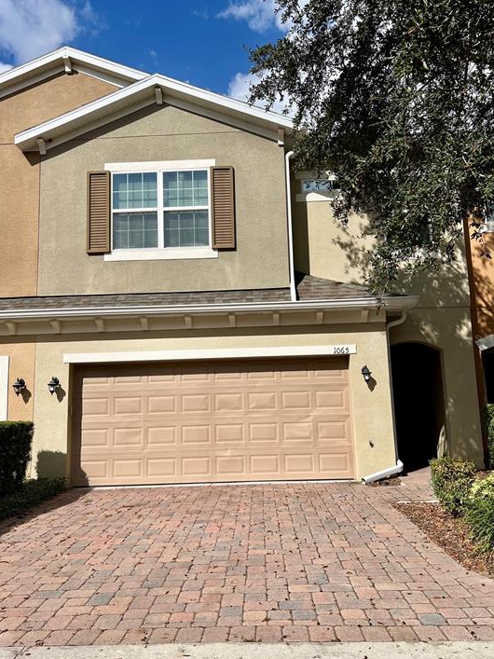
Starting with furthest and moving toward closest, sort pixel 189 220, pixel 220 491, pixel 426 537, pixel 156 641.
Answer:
pixel 189 220, pixel 220 491, pixel 426 537, pixel 156 641

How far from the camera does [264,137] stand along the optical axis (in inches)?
440

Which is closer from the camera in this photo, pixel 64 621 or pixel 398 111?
pixel 64 621

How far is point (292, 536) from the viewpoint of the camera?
635 cm

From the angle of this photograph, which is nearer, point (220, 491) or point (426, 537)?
point (426, 537)

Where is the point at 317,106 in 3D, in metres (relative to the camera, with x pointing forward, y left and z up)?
(8.82, -1.20, 3.81)

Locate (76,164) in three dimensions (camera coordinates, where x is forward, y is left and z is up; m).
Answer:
(11.23, 3.70, 3.59)

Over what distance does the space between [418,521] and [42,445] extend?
688 cm

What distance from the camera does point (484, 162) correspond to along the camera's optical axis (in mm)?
6197

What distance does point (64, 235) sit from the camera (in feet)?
35.9

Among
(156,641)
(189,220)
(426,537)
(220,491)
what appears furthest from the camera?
(189,220)

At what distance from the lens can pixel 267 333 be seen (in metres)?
10.1

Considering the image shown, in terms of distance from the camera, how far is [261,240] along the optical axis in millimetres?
10815

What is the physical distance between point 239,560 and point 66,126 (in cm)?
964

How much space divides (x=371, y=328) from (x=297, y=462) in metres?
2.98

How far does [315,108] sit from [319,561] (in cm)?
715

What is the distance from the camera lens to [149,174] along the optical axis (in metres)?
11.0

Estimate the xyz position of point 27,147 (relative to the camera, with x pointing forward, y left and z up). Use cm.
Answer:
(1139, 484, 401)

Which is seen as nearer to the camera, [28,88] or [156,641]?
[156,641]

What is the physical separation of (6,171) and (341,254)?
7721 mm

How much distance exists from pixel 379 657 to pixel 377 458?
20.8 feet

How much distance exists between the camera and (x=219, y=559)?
220 inches

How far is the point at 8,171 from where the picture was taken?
11.6m
